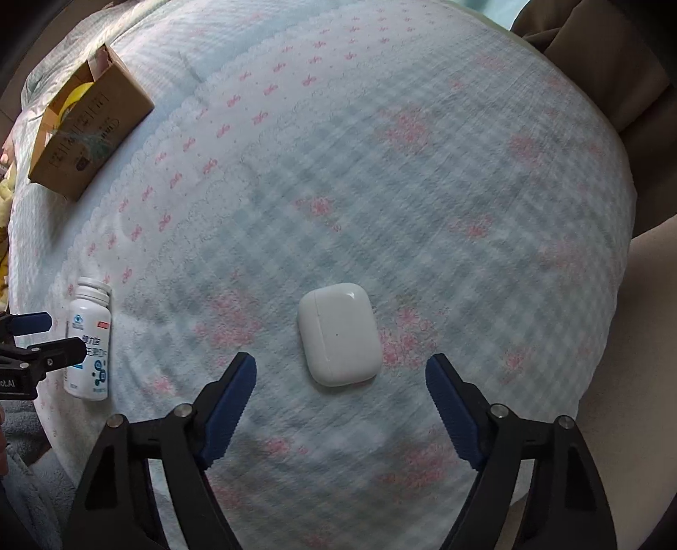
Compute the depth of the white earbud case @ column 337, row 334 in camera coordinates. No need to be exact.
~14cm
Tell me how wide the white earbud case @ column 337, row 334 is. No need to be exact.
~4cm
